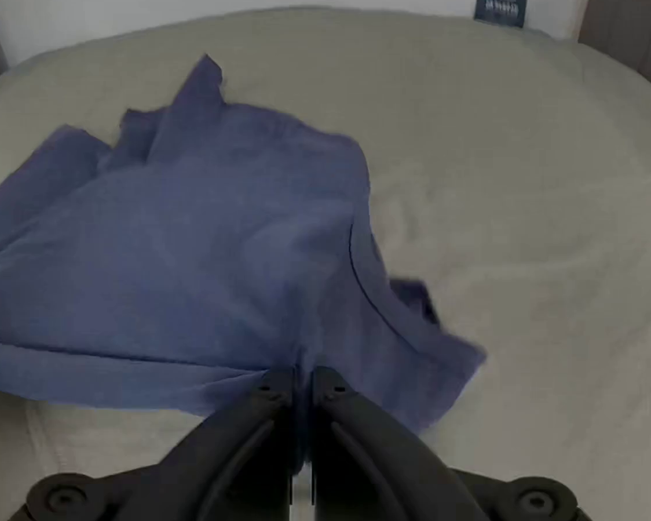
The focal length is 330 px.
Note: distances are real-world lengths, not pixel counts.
distance the point at (481, 221) to the point at (516, 412)	0.152 m
deeper of the point at (136, 140) and the point at (512, 48)	the point at (512, 48)
more distant: the point at (516, 412) or the point at (80, 119)	the point at (80, 119)
range to the point at (553, 220)	0.254 m
viewer distance to the point at (481, 221)	0.254 m
the point at (136, 140)–the point at (512, 48) distance	0.734 m
estimated 3D distance, the point at (553, 220) to the point at (398, 168)	0.155 m
